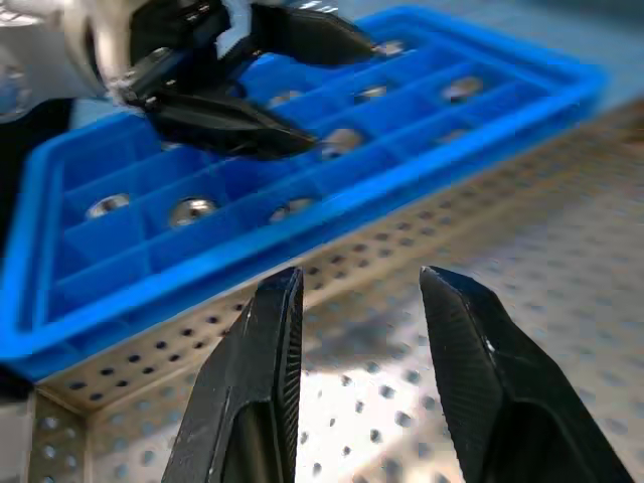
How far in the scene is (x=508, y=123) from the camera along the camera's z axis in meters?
0.21

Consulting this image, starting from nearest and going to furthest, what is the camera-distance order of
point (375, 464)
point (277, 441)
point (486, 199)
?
point (277, 441), point (375, 464), point (486, 199)

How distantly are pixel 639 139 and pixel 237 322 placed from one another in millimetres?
286

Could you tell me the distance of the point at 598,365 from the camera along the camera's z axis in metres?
0.17

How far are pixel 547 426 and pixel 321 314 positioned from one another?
0.514 feet

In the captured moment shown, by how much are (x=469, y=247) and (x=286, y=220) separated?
0.10m

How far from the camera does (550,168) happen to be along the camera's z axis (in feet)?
0.79

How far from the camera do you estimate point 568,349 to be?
175mm

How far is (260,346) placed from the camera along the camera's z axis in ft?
0.22

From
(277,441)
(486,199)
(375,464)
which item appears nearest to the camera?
(277,441)

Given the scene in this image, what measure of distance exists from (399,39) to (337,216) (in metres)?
0.25

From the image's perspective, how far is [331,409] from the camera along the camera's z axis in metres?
0.18

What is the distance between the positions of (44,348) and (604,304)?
25.5 cm

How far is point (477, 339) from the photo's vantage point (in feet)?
0.22

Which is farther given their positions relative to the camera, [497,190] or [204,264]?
[497,190]

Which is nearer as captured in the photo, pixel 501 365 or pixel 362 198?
pixel 501 365

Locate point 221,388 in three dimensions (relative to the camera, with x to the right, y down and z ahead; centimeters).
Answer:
(-1.5, 2.3, 6.1)

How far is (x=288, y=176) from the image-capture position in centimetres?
26.1

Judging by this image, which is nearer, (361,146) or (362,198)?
(362,198)

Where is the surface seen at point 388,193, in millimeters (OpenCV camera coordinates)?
(37, -25, 202)

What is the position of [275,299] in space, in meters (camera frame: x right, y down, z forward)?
(-0.008, 0.011, 0.077)

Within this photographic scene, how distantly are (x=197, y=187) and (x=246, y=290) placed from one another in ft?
0.35

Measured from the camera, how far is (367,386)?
18.0cm
